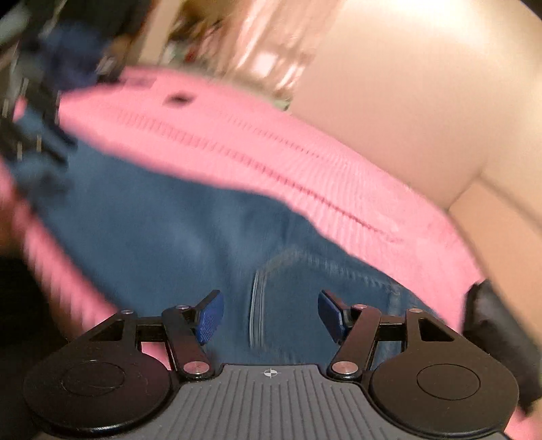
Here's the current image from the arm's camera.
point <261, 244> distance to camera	26.3 centimetres.
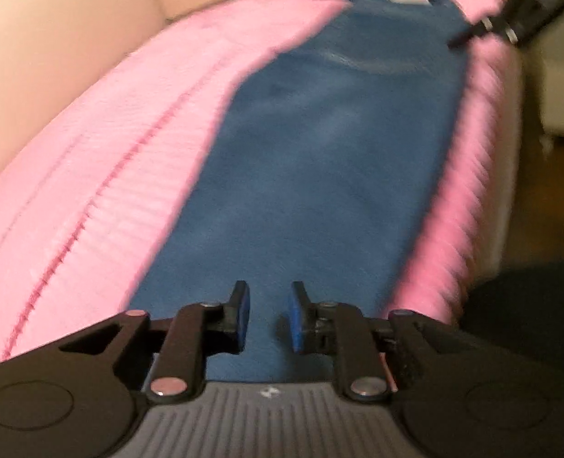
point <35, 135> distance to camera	112.1 centimetres.
